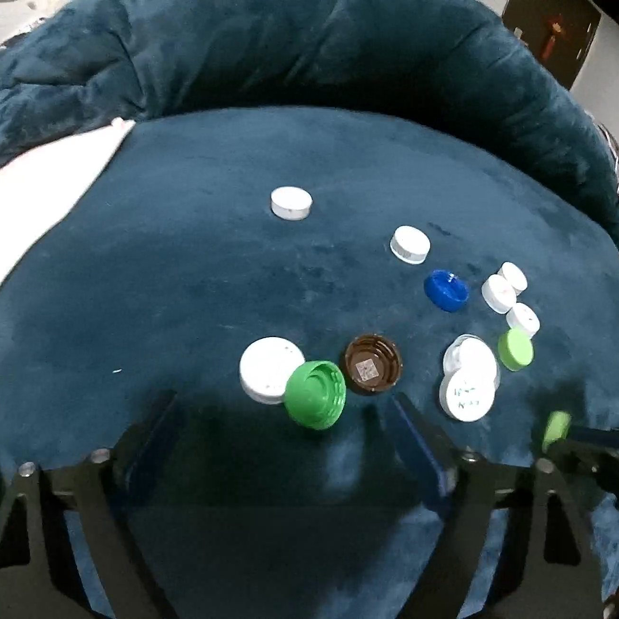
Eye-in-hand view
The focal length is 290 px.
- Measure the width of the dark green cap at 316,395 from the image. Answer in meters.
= 0.026
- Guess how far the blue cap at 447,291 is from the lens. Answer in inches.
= 6.5
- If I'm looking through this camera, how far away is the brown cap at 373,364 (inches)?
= 5.4
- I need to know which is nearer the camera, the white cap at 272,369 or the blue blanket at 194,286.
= white cap
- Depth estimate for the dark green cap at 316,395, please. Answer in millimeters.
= 115
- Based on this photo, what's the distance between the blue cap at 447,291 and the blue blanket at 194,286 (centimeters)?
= 15.4
